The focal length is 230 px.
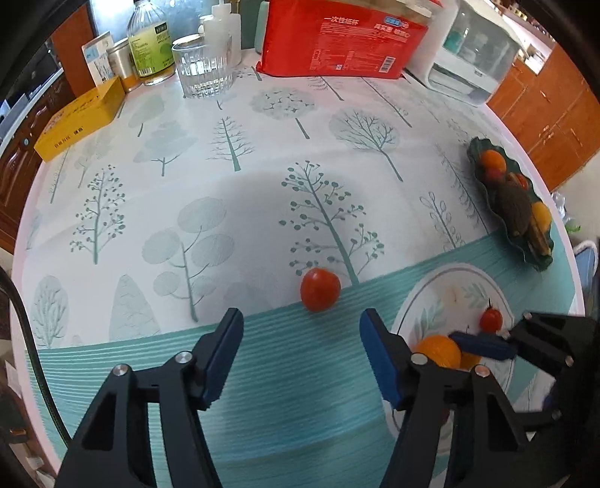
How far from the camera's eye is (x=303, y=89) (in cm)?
27.2

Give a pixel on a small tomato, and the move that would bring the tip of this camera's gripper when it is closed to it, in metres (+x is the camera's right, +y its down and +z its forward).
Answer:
[490,319], offset (0.191, 0.030, 0.032)

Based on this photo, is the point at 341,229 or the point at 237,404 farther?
the point at 341,229

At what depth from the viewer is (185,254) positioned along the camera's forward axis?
0.564 feet

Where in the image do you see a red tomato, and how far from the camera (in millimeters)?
[320,289], 152 millimeters

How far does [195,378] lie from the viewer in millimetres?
67

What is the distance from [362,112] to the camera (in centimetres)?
26.5

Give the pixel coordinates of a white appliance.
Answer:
[473, 56]

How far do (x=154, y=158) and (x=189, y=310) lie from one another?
17.3 centimetres

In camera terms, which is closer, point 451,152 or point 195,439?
point 195,439

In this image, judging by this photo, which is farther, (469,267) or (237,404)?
(469,267)

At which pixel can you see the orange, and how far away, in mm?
(439, 349), 137 mm

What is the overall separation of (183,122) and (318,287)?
25.3cm

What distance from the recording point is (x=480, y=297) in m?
0.190

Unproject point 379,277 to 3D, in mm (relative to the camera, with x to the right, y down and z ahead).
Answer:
(68, 19, 184)

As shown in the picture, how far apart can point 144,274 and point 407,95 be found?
47.5 cm

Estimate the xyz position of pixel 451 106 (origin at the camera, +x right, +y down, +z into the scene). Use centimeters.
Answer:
(32.8, -31.8, 33.6)

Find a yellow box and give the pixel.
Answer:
(81,118)

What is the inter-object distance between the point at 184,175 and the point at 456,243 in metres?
0.291

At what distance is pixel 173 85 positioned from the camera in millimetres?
262

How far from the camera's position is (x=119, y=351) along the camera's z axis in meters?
0.135

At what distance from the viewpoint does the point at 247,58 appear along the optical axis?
0.306m

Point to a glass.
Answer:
[203,68]
